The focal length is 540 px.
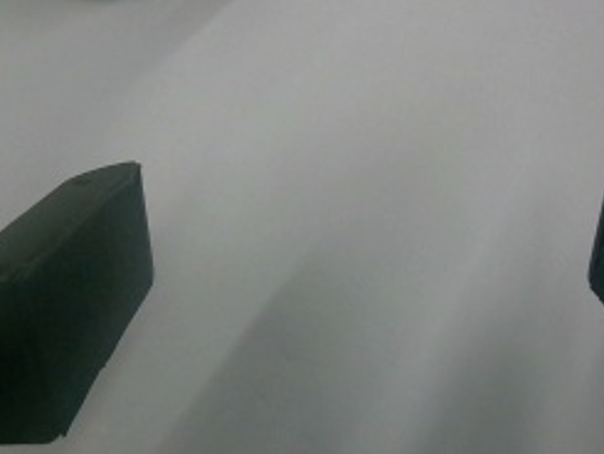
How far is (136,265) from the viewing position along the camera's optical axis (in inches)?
3.76

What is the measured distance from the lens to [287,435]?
0.369 feet

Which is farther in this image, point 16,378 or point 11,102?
point 11,102

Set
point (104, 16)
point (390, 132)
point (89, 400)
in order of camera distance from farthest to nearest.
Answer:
point (104, 16)
point (390, 132)
point (89, 400)

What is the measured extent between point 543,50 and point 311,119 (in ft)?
0.25

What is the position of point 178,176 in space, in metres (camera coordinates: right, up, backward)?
(-0.033, 0.014, -0.147)

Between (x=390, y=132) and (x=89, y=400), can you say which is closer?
(x=89, y=400)

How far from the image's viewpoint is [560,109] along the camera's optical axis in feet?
0.49

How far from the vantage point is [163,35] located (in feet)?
0.57

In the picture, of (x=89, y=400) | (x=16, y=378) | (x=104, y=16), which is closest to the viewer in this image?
(x=16, y=378)

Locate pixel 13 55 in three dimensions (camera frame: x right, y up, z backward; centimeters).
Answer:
(-9.3, 5.5, -17.6)

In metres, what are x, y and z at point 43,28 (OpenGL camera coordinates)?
(-0.086, 0.067, -0.182)

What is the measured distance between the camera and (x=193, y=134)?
0.15 meters

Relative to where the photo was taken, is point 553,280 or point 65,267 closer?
point 65,267

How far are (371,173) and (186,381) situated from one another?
2.70 inches

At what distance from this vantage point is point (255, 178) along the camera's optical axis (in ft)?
0.48

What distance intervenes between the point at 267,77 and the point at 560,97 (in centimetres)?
8.7

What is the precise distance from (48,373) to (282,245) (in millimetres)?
70

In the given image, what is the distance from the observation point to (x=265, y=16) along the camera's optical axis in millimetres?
177

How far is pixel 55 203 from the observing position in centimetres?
8.5

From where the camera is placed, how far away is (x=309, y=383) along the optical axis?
0.385 ft

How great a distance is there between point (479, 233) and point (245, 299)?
0.06m

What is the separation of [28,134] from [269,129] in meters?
0.07
